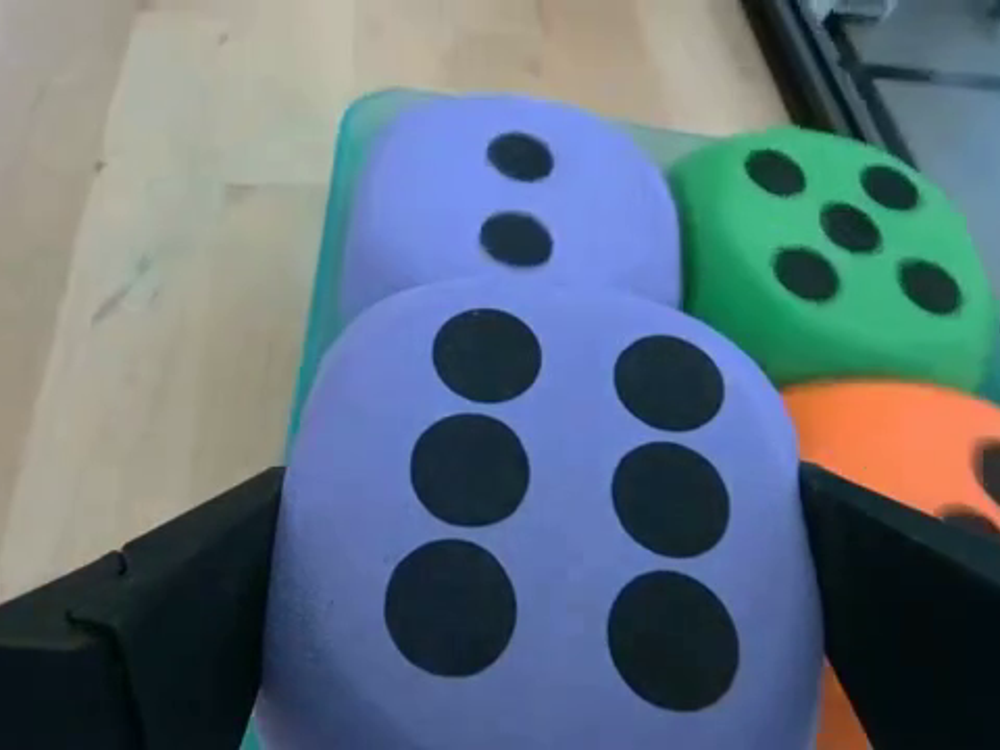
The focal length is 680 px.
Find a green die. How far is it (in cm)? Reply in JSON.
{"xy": [834, 273], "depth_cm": 15.8}
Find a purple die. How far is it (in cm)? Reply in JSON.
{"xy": [546, 592], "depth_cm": 8.2}
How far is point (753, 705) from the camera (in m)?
0.08
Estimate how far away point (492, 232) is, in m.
0.15
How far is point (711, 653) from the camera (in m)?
0.08
